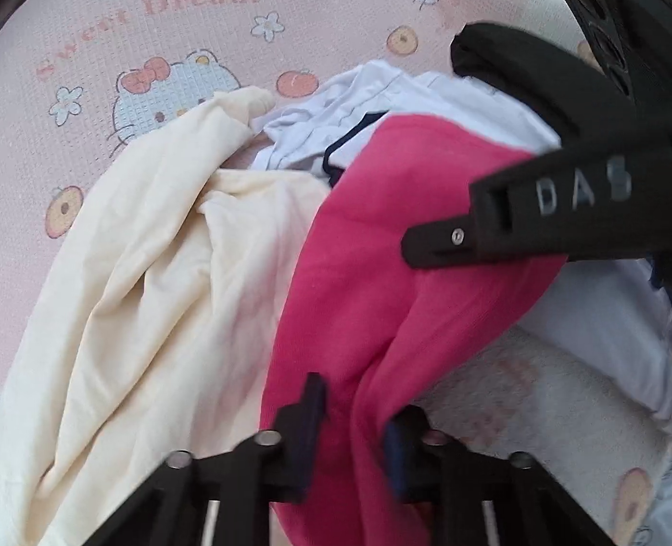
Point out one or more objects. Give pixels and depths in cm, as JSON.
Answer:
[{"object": "cream garment", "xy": [161, 273], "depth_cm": 17.3}, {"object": "pink garment", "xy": [392, 245], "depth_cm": 11.5}]

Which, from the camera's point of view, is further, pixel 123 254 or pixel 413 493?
pixel 123 254

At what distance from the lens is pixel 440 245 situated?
9.0 centimetres

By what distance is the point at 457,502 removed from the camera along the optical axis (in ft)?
0.154

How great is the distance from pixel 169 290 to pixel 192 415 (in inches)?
3.23

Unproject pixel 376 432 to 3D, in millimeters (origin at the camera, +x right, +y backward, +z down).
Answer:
(14, -89, 54)

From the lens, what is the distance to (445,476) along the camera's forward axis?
0.185 ft

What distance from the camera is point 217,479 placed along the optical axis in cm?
6.1

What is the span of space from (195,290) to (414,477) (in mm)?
155

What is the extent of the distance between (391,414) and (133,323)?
6.45 inches

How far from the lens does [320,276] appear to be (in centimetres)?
12.0

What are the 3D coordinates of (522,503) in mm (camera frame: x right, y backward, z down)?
(44, -43, 53)

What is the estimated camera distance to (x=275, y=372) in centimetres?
11.5

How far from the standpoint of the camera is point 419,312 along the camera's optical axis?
0.094m

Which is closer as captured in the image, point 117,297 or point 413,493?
point 413,493

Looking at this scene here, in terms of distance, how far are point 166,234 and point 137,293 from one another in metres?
0.045

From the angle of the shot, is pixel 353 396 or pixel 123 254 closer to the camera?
pixel 353 396

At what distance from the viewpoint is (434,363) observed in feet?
0.276
